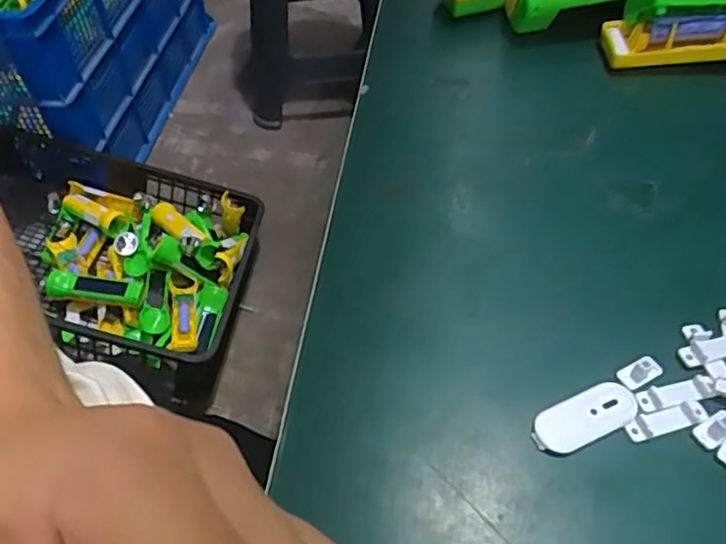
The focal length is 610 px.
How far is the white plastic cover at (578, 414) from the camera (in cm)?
27.2
